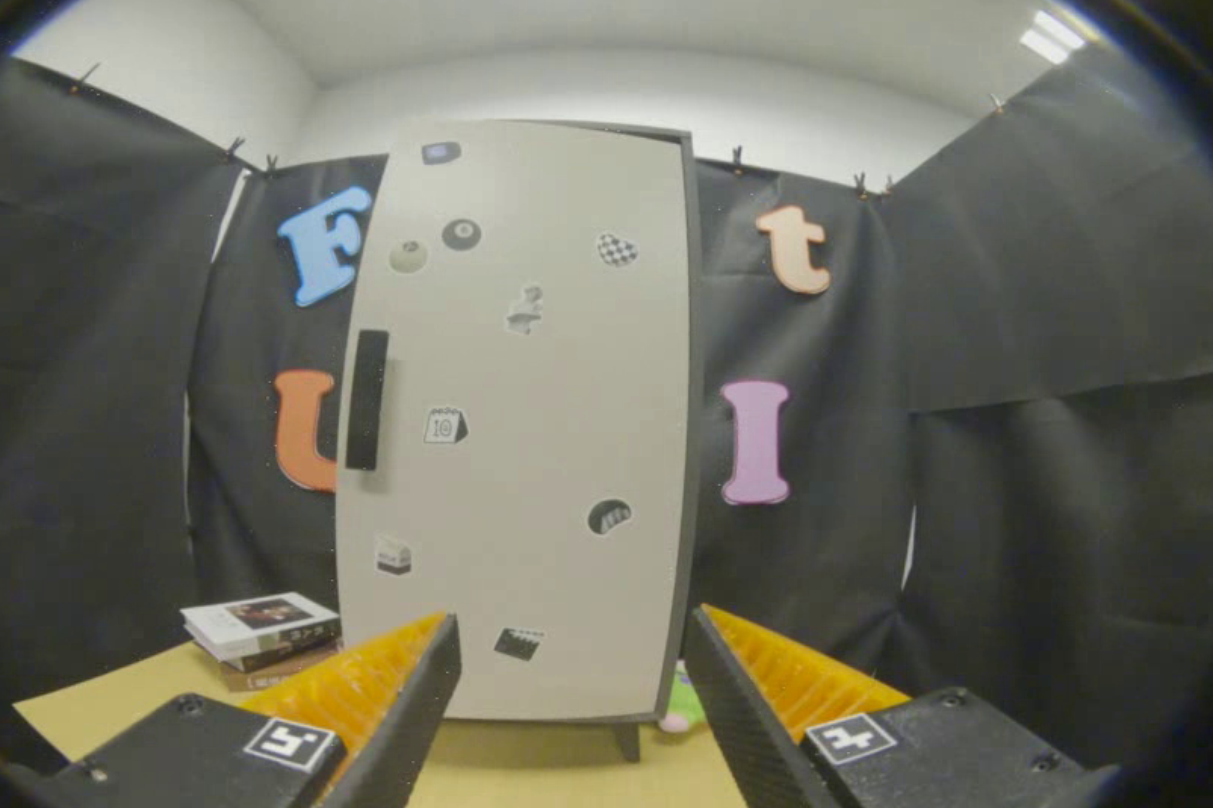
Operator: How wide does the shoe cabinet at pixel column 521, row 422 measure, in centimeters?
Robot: 36.8 cm.
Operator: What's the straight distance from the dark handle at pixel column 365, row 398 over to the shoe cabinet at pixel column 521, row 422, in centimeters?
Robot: 16.4 cm.
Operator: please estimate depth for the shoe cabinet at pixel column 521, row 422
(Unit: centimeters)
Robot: 50.0 cm.
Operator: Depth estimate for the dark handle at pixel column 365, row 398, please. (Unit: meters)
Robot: 0.480 m.
